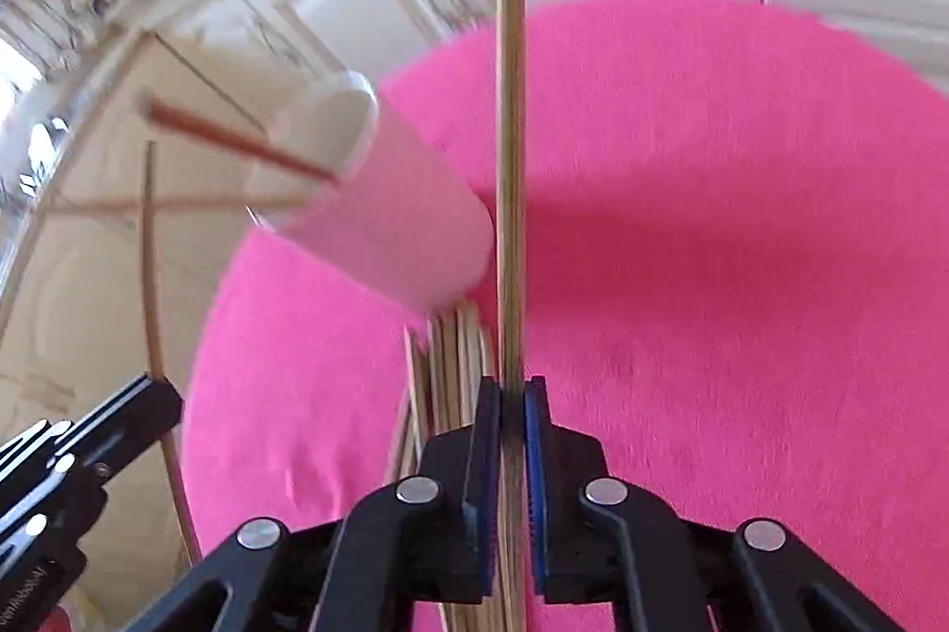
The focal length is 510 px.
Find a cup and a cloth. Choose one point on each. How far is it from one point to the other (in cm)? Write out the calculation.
Cup: at (400, 223), depth ≈ 21.8 cm
Cloth: at (799, 301), depth ≈ 19.9 cm
Offset in the image plane ≈ 17.8 cm
Depth offset = 21.8 − 19.9 = 1.9 cm
Distance = √(offset in the image plane² + depth offset²) = √(17.8² + 1.9²) = 17.9 cm
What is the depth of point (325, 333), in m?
0.303
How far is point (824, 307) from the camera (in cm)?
19.3
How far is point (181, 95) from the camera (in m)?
1.006
